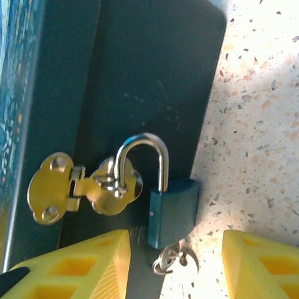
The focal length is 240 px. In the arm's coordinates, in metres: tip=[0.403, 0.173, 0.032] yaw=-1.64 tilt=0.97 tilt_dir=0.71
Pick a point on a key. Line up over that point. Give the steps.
Key: at (172, 258)
Spot straight below the gripper: (212, 235)
Gap right in the image ≈ -0.024 m
Gap up in the image ≈ -0.014 m
Image right, in the arm's axes = (cos(yaw), sin(yaw)) = (cos(-1.64), sin(-1.64)) = (-0.069, -0.998)
Image up, in the arm's axes = (-sin(yaw), cos(yaw)) = (0.998, -0.069)
Move = gap right × image right + gap up × image up = -0.024 × (-0.069, -0.998) + (-0.014) × (0.998, -0.069) = (-0.012, 0.025) m
Target = tip + move = (0.403, 0.173) + (-0.012, 0.025) = (0.391, 0.198) m
Distance to move = √((-0.012)² + 0.025²) = 0.028 m
Lined up to begin with (within 0.02 m)? 0.028 ≥ 0.02, so no
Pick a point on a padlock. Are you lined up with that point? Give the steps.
Padlock: at (172, 212)
Spot straight below the gripper: (212, 235)
Gap right in the image ≈ -0.006 m
Gap up in the image ≈ 0.011 m
Image right, in the arm's axes = (cos(yaw), sin(yaw)) = (cos(-1.64), sin(-1.64)) = (-0.069, -0.998)
Image up, in the arm's axes = (-sin(yaw), cos(yaw)) = (0.998, -0.069)
Move = gap right × image right + gap up × image up = -0.006 × (-0.069, -0.998) + 0.011 × (0.998, -0.069) = (0.011, 0.005) m
Target = tip + move = (0.403, 0.173) + (0.011, 0.005) = (0.414, 0.178) m
Distance to move = √(0.011² + 0.005²) = 0.012 m
Lined up (within 0.02 m)? 0.012 < 0.02, so yes
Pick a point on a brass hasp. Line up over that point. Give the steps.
Brass hasp: at (84, 187)
Spot straight below the gripper: (212, 235)
Gap right in the image ≈ -0.008 m
Gap up in the image ≈ 0.020 m
Image right, in the arm's axes = (cos(yaw), sin(yaw)) = (cos(-1.64), sin(-1.64)) = (-0.069, -0.998)
Image up, in the arm's axes = (-sin(yaw), cos(yaw)) = (0.998, -0.069)
Move = gap right × image right + gap up × image up = -0.008 × (-0.069, -0.998) + 0.020 × (0.998, -0.069) = (0.021, 0.007) m
Target = tip + move = (0.403, 0.173) + (0.021, 0.007) = (0.424, 0.180) m
Distance to move = √(0.021² + 0.007²) = 0.022 m
Lined up to begin with (within 0.02 m)? 0.022 ≥ 0.02, so no
